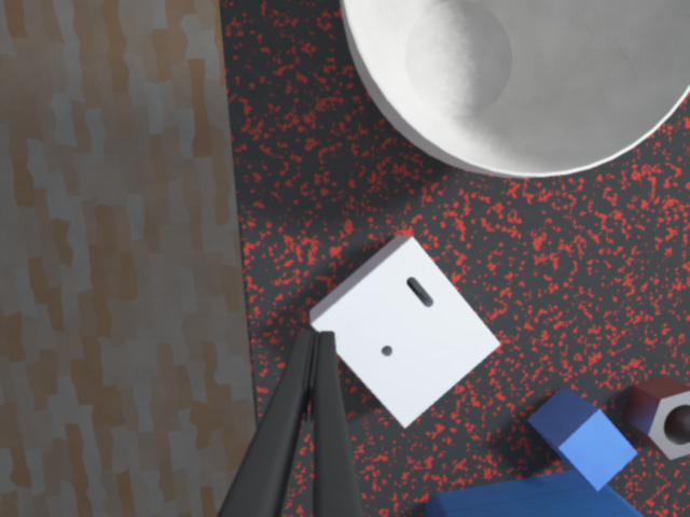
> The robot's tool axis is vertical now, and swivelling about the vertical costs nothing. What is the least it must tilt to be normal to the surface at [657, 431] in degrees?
0
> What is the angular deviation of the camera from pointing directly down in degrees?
8
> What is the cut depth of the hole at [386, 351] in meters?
0.01
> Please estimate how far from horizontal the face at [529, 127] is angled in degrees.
51
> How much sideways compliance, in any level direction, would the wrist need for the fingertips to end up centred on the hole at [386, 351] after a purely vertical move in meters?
0.04
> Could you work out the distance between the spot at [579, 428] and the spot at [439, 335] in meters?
0.10
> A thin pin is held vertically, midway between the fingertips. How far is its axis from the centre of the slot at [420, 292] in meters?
0.06
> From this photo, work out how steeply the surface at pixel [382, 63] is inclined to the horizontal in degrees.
49
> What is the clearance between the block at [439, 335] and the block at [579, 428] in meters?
0.07
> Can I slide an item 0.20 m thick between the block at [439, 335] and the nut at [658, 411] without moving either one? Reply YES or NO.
NO
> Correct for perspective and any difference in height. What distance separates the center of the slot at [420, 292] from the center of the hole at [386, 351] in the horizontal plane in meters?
0.03
